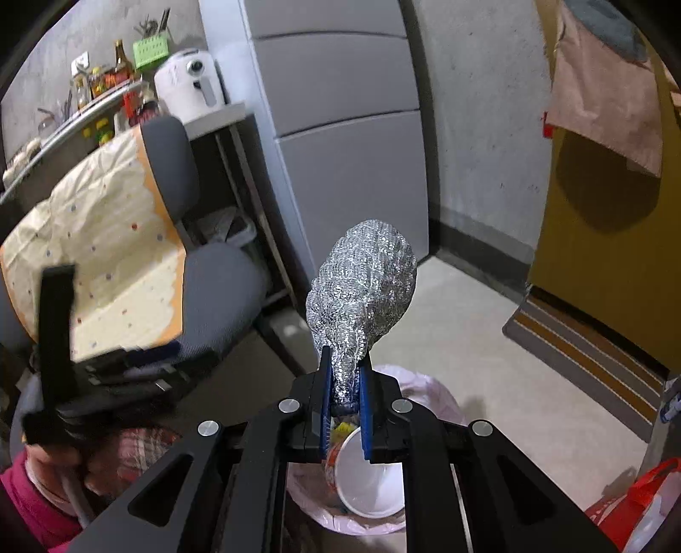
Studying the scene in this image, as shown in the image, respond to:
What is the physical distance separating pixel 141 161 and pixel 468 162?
3.147 feet

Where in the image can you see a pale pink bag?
(430, 385)

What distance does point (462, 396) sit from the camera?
608mm

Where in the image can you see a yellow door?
(604, 272)

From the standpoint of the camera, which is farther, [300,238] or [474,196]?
[474,196]

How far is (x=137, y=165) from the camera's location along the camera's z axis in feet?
1.314

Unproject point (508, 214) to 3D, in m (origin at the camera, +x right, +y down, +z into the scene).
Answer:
(0.556, -0.254, 0.730)

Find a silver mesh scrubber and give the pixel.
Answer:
(364, 289)

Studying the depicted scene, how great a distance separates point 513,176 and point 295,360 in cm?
80.6

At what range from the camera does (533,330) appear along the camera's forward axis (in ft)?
2.238

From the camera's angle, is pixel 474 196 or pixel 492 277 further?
pixel 492 277

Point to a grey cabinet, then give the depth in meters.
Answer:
(340,128), 0.584 meters

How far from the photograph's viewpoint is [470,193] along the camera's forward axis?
0.819 metres

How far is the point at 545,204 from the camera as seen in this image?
1.772 feet

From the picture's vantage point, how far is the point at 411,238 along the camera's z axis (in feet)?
3.103

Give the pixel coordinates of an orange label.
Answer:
(331, 468)

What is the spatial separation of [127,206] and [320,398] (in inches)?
24.39

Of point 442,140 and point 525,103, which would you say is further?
point 442,140

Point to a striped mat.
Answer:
(588, 357)

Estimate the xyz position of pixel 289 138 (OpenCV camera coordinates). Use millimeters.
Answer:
(-126, -353, 531)

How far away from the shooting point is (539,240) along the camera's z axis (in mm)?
616

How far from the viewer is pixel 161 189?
44.7 centimetres

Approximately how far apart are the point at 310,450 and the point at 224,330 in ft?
0.845
